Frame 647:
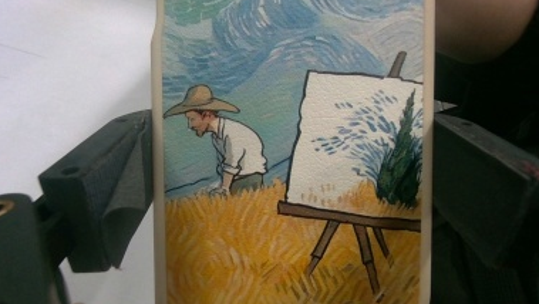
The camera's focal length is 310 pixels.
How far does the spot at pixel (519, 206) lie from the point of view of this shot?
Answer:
65mm
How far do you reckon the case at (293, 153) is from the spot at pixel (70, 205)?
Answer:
50mm
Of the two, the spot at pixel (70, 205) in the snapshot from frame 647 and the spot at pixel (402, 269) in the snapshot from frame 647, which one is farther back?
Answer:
The spot at pixel (402, 269) in the snapshot from frame 647
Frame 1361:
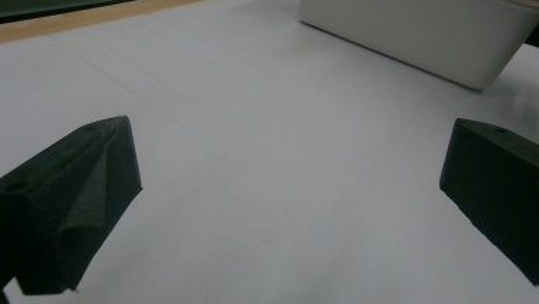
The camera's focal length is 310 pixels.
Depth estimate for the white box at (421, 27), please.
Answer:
400mm
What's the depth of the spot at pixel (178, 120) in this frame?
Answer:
304mm
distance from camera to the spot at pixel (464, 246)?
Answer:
233mm
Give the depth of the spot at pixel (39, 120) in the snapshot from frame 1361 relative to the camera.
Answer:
265mm
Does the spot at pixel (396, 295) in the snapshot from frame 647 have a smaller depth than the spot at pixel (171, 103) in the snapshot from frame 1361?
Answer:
Yes
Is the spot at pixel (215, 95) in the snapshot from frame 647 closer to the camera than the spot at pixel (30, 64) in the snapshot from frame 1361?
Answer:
Yes
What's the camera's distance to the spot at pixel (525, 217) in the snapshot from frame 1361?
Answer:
72mm
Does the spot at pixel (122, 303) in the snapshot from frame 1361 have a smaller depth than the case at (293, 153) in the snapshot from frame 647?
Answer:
No
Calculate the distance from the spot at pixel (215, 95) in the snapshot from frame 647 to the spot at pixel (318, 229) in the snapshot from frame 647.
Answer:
44mm
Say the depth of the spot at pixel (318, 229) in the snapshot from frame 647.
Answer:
81mm
